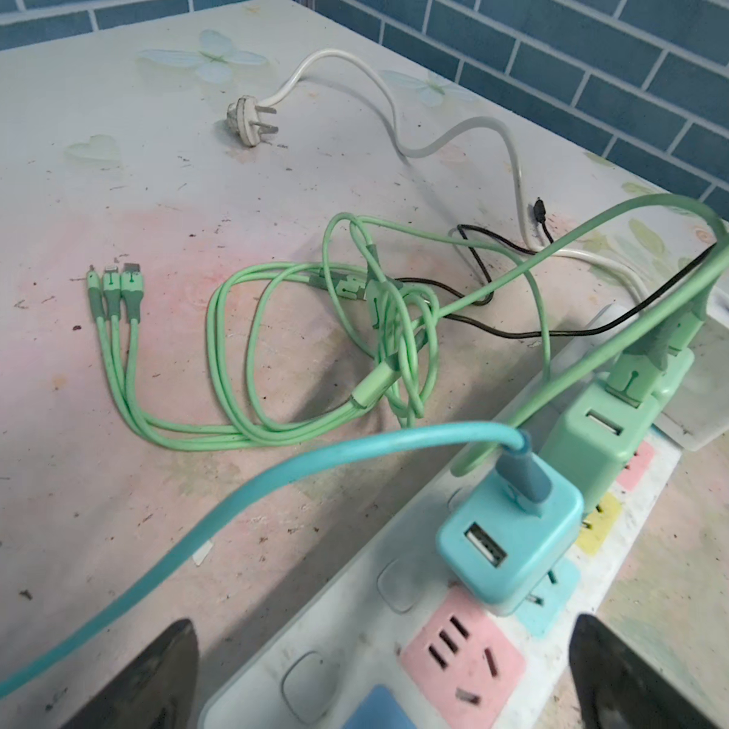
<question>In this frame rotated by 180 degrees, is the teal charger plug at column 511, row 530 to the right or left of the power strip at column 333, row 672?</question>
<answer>left</answer>
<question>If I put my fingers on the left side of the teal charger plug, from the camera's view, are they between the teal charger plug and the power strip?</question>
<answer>yes</answer>
